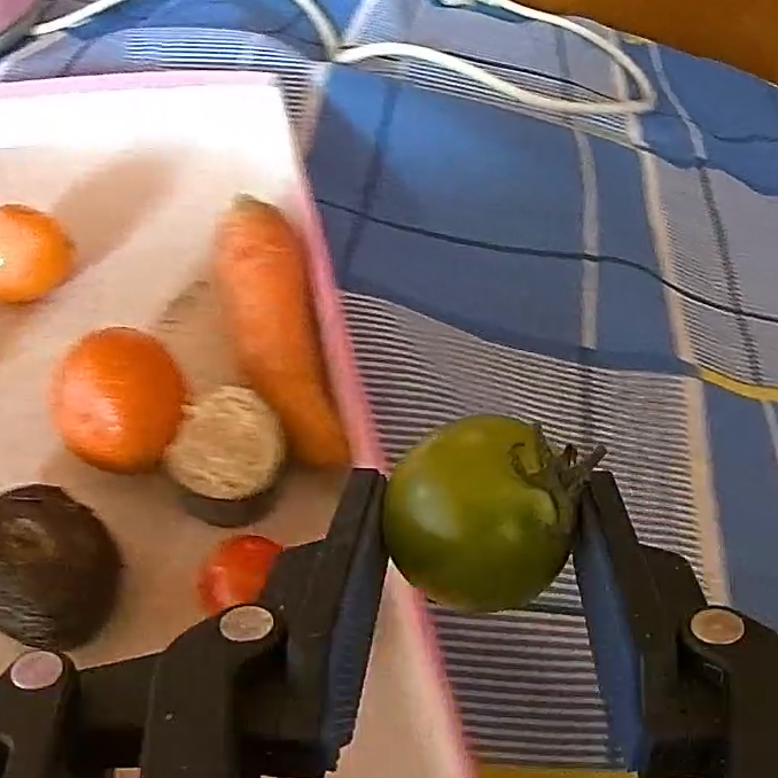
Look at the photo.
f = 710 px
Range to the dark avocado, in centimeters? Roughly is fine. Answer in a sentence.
That's 13 centimetres.

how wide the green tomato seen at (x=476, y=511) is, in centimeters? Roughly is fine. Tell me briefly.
The green tomato seen at (x=476, y=511): about 3 centimetres.

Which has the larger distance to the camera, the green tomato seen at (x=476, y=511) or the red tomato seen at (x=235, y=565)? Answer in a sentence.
It would be the red tomato.

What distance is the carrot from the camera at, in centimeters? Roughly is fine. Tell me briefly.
Around 20 centimetres.

